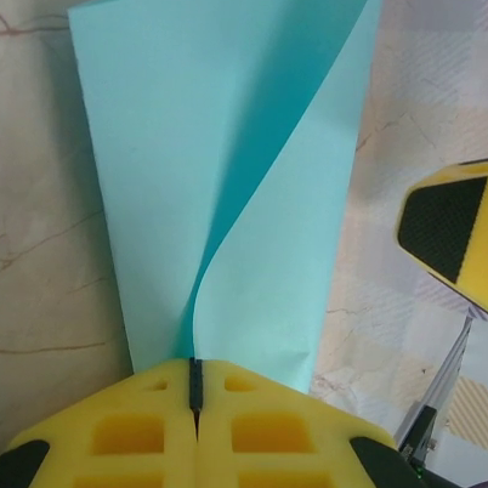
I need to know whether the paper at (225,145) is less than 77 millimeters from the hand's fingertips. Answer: Yep
